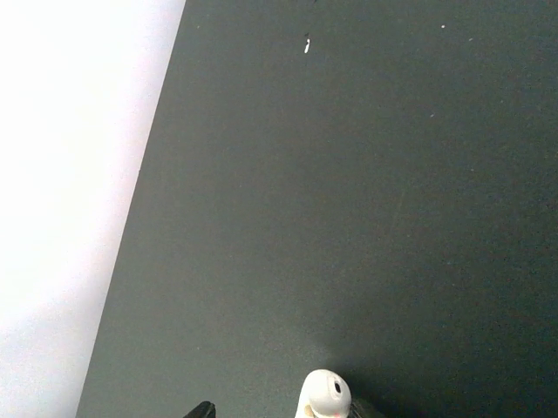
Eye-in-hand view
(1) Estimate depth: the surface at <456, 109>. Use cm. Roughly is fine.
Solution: 10
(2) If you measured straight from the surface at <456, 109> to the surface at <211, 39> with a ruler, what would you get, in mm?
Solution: 196
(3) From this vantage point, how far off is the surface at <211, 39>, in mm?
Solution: 253
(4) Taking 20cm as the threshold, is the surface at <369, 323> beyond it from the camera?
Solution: No.
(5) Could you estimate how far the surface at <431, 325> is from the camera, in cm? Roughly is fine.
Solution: 10
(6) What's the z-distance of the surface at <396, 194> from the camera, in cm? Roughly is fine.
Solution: 11
